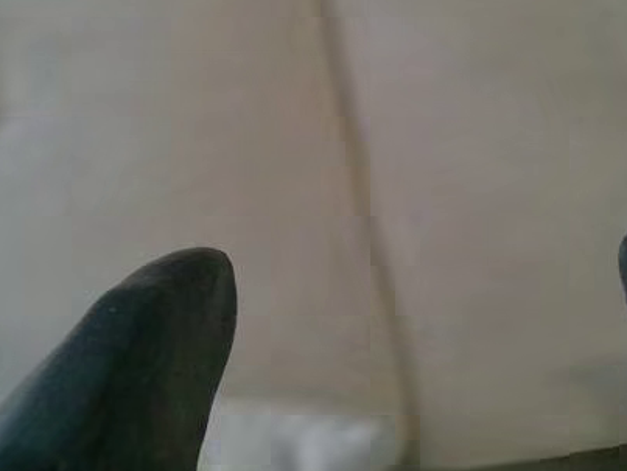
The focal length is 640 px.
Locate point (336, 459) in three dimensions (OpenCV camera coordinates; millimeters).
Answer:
(10, 91, 267)

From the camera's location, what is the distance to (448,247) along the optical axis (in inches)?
19.59

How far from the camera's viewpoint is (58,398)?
66 mm

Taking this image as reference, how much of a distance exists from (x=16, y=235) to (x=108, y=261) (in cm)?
7.1

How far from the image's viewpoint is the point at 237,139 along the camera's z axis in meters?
0.543

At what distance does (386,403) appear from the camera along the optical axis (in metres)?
0.442

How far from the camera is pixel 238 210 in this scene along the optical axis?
0.503 metres

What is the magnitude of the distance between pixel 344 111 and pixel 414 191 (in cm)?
11.2

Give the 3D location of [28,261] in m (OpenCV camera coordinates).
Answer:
(-0.198, 0.018, 0.469)

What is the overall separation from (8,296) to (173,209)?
12.4cm

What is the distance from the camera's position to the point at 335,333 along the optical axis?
17.90 inches

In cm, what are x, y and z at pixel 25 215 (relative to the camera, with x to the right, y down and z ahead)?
(-21.0, -1.6, 49.0)

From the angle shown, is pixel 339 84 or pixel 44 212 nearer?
pixel 44 212

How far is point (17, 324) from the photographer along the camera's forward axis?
0.444 m

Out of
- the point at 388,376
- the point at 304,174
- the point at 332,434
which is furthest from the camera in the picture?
the point at 304,174

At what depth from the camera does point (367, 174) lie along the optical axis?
54.4cm

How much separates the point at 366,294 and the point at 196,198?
15.2 centimetres

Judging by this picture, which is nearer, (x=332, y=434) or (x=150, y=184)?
(x=332, y=434)

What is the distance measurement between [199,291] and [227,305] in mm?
15

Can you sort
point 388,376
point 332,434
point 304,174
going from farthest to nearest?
point 304,174 → point 388,376 → point 332,434

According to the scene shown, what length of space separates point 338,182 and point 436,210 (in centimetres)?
8.4

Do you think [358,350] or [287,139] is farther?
[287,139]

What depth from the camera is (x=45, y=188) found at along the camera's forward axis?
0.504 m
